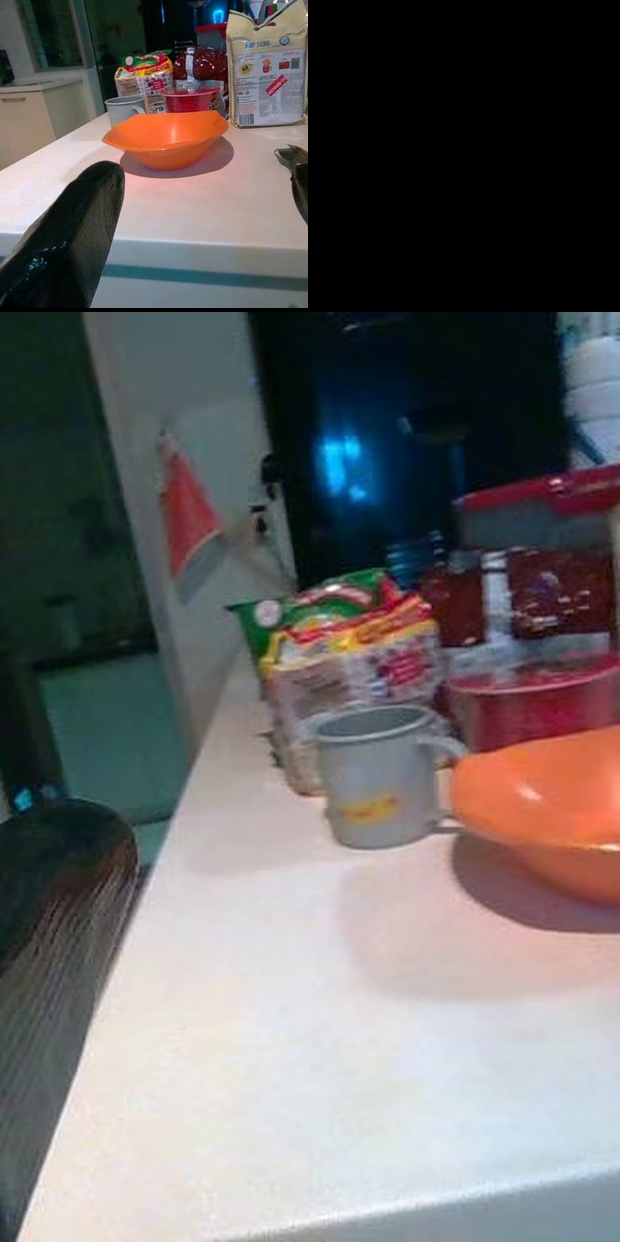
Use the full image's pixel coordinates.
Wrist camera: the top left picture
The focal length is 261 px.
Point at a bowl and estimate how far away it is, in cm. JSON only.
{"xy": [167, 137], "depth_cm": 46.0}
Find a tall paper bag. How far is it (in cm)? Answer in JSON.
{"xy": [266, 67], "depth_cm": 48.8}
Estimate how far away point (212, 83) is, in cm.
58.9
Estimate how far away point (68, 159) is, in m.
0.462
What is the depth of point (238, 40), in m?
0.485
